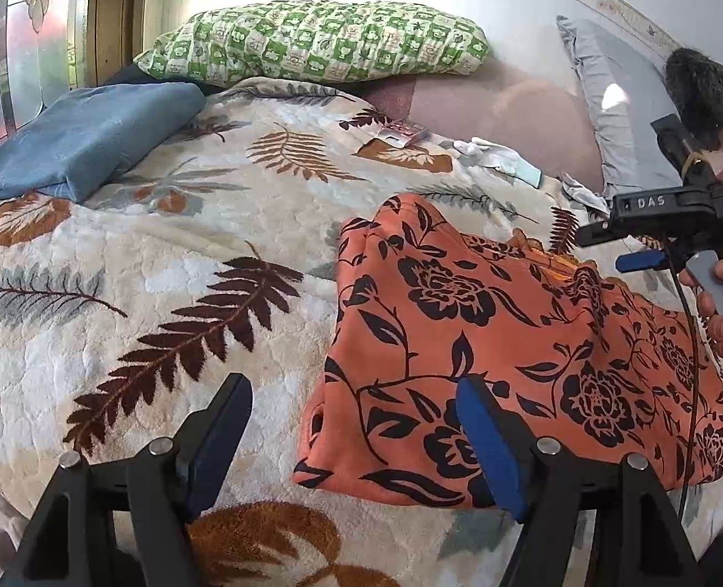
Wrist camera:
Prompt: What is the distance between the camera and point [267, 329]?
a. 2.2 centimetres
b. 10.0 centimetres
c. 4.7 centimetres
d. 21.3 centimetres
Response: d

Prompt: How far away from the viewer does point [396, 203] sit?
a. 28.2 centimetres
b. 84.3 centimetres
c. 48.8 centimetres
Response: a

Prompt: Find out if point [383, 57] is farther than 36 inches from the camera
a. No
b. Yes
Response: a

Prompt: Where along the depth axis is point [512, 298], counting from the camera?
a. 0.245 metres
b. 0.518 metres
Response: a

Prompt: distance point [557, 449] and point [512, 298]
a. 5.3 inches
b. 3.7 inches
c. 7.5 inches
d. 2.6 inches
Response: c

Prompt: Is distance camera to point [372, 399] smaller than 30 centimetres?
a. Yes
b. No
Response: a

